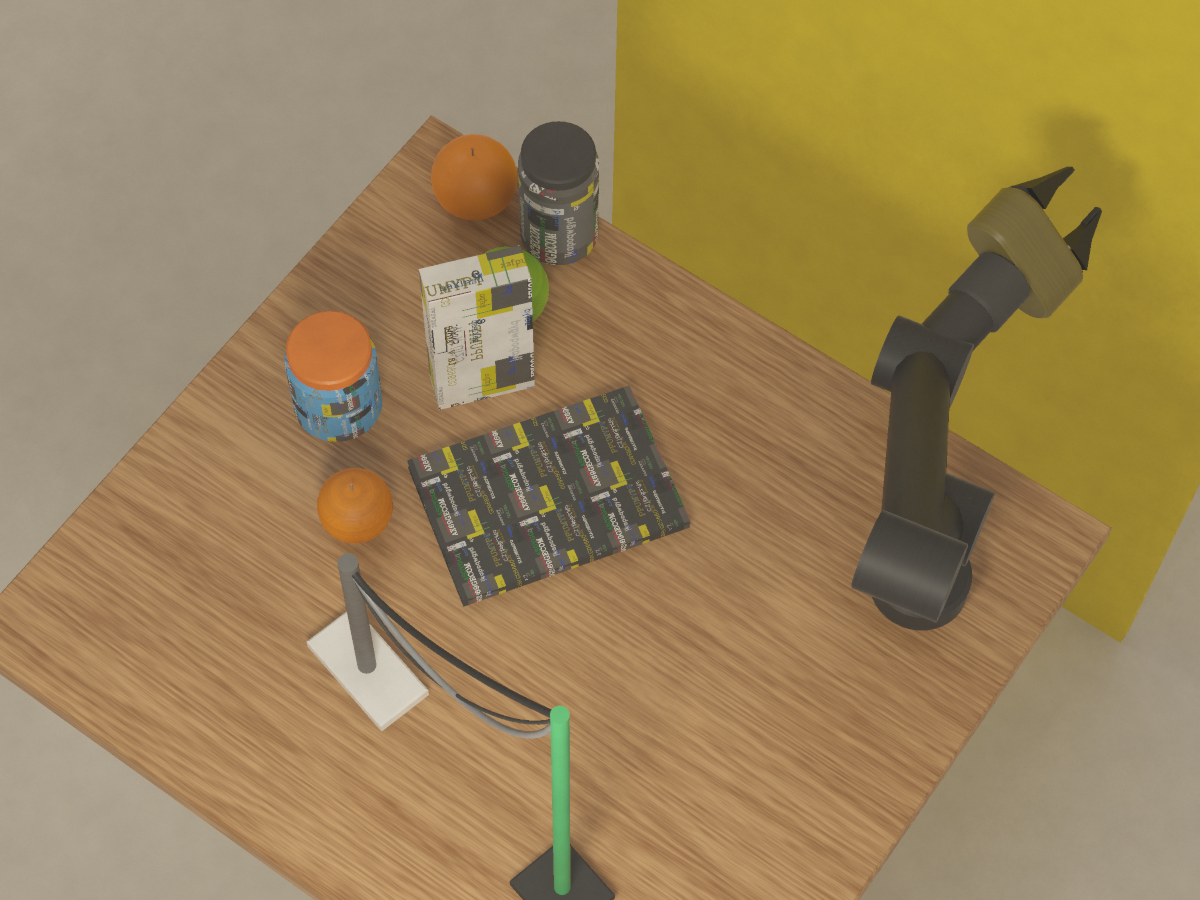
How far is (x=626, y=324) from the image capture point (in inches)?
94.27

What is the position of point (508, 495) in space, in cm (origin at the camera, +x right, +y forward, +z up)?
(-8.2, 229.5, -4.1)

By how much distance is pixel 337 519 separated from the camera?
2242 millimetres

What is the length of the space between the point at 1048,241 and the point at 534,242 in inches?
18.71

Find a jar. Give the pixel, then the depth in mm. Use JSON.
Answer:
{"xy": [333, 376], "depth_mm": 2241}

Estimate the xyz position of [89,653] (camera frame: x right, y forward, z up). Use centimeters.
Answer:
(-44.7, 223.6, -17.8)

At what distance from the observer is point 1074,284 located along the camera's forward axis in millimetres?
2334

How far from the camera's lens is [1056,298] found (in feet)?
7.619

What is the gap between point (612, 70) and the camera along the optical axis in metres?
3.618

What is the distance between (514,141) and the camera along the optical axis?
3.560 meters

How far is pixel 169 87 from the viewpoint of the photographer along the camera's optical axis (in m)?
3.597

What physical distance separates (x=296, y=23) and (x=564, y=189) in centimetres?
145.1

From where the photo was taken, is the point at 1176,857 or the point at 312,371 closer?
the point at 312,371

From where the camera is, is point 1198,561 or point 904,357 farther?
point 1198,561

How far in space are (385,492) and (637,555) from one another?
0.761 ft

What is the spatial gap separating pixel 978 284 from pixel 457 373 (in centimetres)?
47.5

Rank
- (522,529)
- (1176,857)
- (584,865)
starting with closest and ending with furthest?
1. (584,865)
2. (522,529)
3. (1176,857)

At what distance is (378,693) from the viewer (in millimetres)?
2205
